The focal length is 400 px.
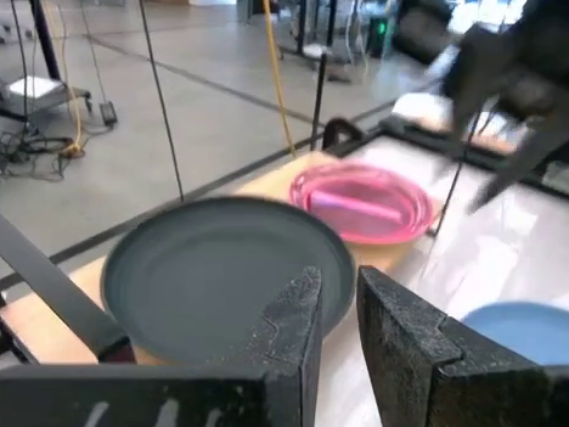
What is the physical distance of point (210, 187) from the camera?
2.13m

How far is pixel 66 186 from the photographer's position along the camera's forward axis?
2.09 metres

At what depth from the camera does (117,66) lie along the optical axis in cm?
373.5

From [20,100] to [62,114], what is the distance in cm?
26.0

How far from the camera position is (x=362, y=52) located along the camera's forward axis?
13.942ft

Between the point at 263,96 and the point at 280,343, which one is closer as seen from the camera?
the point at 280,343

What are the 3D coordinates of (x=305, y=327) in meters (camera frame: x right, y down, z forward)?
(0.004, 0.020, 0.069)

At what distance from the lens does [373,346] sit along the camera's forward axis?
87 mm

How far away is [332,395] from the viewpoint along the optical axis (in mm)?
304

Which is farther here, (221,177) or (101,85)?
(101,85)

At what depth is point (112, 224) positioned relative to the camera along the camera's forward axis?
72.99 inches

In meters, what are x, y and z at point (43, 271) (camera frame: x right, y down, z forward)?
(-0.090, 0.022, 0.151)

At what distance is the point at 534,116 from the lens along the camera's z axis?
218 millimetres

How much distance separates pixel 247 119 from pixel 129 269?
8.801 feet

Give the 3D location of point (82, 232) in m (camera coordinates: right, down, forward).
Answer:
(-0.898, 0.087, 1.793)

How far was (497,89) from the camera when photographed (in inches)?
8.63

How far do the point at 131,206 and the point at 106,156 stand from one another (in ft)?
1.85

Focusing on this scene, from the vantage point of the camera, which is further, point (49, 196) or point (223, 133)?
point (223, 133)

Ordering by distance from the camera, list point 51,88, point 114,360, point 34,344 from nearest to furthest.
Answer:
1. point 114,360
2. point 34,344
3. point 51,88

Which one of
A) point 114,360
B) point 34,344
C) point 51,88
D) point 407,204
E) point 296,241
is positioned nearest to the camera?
point 114,360

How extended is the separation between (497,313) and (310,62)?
418.3 cm

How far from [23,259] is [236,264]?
202 mm

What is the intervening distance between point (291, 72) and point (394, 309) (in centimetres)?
406.3
